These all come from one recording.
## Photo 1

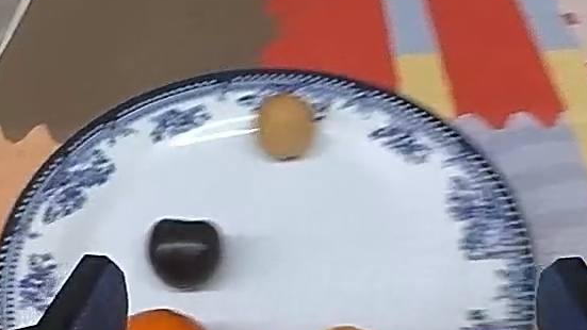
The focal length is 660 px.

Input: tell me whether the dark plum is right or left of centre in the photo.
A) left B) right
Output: A) left
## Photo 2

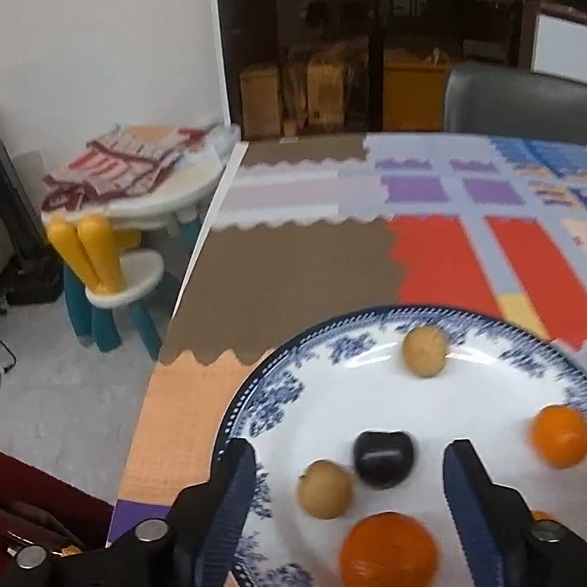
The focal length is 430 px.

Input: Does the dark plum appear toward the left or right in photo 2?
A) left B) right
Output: B) right
